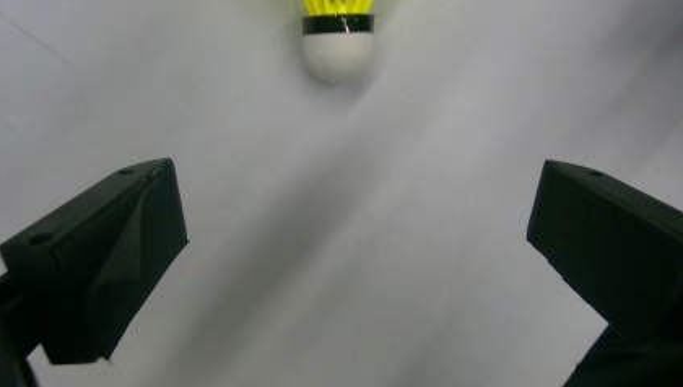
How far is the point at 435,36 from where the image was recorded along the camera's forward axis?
0.511 feet

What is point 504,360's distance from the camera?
7.16 inches

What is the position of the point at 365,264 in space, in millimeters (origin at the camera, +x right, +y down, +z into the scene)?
(11, 32, 160)

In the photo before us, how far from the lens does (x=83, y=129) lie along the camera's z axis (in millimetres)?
130

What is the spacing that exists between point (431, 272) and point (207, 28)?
14.2 cm

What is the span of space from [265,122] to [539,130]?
0.131 metres

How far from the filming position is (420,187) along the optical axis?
0.162 m

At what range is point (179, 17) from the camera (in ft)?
0.437

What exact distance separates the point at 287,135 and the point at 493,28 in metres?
0.107

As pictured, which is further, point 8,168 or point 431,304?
point 431,304

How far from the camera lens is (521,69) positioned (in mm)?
167

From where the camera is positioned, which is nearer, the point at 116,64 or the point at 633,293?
the point at 633,293

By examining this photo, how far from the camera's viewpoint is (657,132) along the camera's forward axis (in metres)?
0.187

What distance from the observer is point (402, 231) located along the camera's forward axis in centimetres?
16.2

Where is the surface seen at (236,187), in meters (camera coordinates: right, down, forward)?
(-0.043, -0.002, 0.144)

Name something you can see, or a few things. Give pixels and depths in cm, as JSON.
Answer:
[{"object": "cork", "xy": [339, 47], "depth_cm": 12.1}]

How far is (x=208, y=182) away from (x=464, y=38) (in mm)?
128

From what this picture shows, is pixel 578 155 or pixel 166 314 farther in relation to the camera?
pixel 578 155
